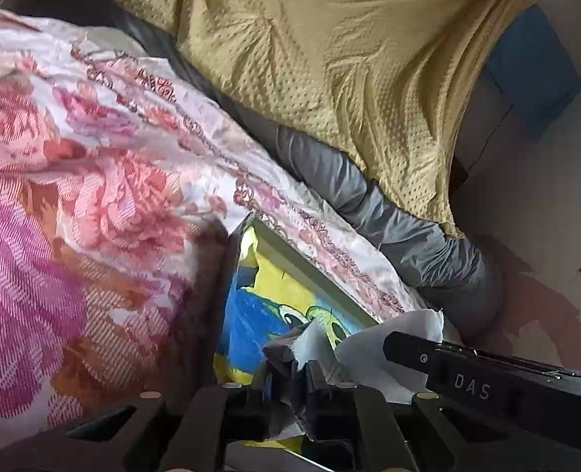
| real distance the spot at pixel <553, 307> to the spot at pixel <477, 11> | 1323mm |
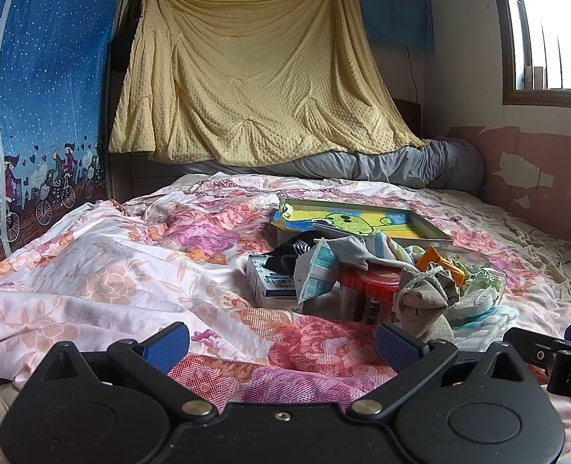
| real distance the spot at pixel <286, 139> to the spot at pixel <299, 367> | 1233mm |
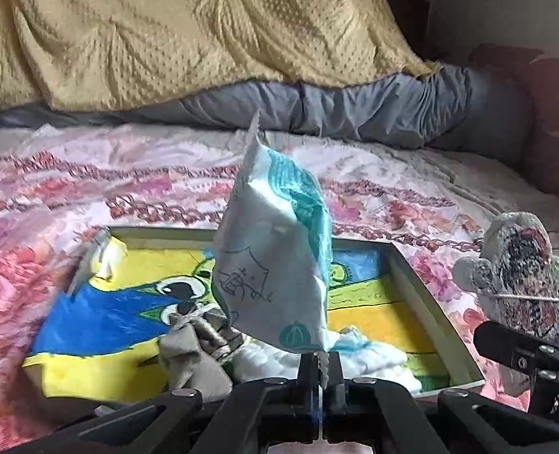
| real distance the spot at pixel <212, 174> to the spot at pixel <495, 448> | 696mm |
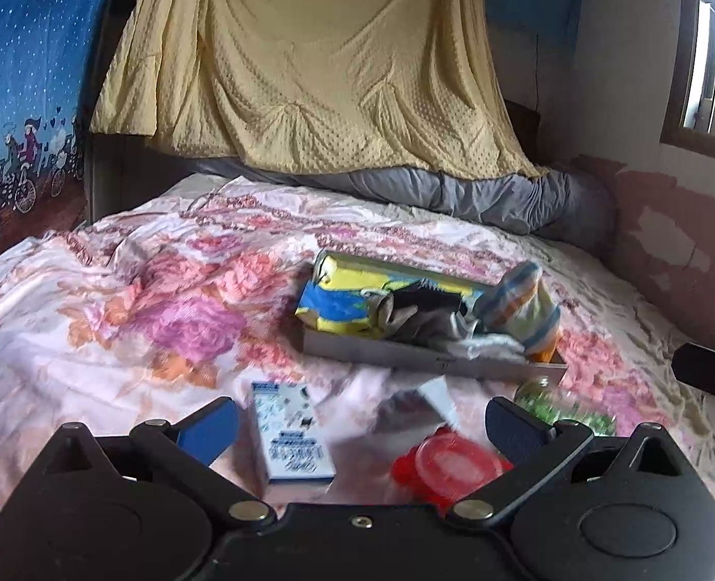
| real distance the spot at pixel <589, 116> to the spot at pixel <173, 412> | 1955mm |
